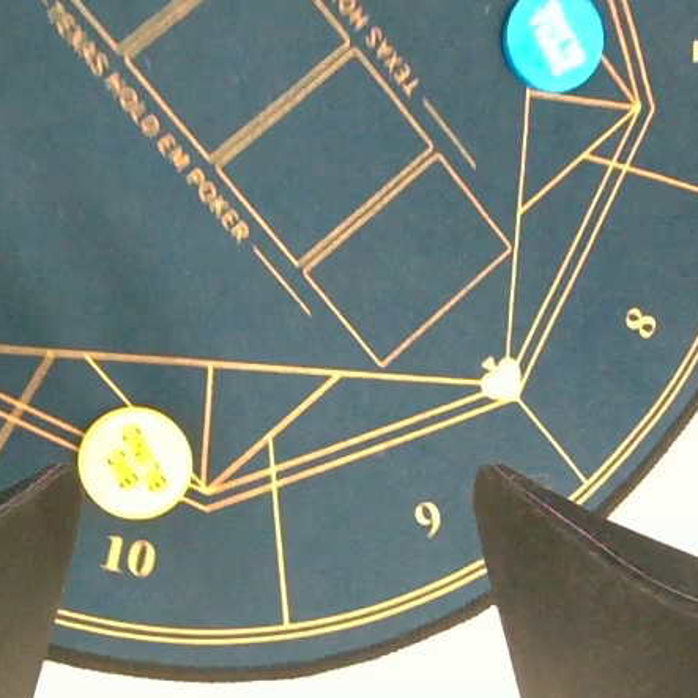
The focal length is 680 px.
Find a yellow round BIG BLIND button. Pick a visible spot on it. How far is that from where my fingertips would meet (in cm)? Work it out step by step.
Where the fingertips would meet: at (279, 471), depth ≈ 14.9 cm
Yellow round BIG BLIND button: at (136, 456), depth ≈ 31.1 cm
Ahead = object depth − fingertip depth = 31.1 − 14.9 = 16.2 cm
Right of the fingertips ≈ -6.8 cm
Down from the fingertips ≈ 1.4 cm
Distance = √(ahead² + right² + down²) = √(16.2² + (-6.8)² + 1.4²) = 17.6 cm
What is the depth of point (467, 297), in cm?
33.5
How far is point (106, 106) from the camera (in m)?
0.306
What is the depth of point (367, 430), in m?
0.331
